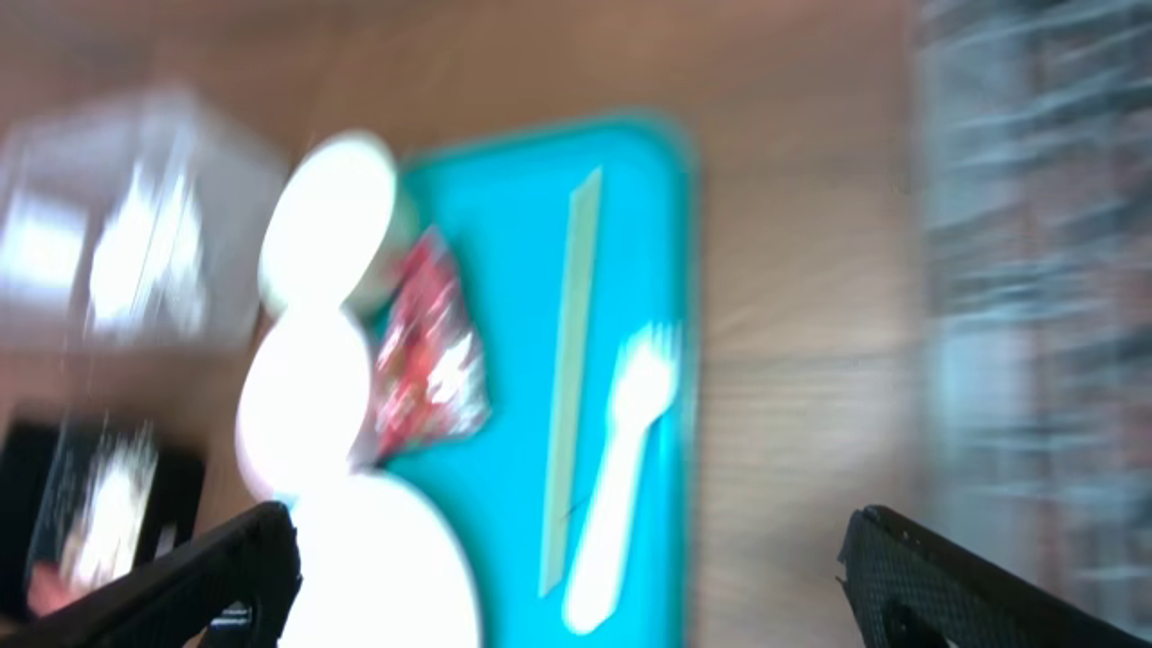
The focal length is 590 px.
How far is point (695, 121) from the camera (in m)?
0.344
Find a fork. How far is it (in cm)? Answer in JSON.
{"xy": [645, 377], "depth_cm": 31.9}
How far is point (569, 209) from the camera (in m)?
0.367
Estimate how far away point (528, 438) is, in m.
0.348
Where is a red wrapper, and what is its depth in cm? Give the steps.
Position in the image: (429, 362)
Edge pixels: (417, 243), (434, 442)
Apparent size = sqrt((434 - 417)**2 + (442 - 243)**2) = 200 px
Real size ~ 12.8 cm
Distance = focal length * real size / apparent size = 590 * 12.8 / 200 = 37.8 cm
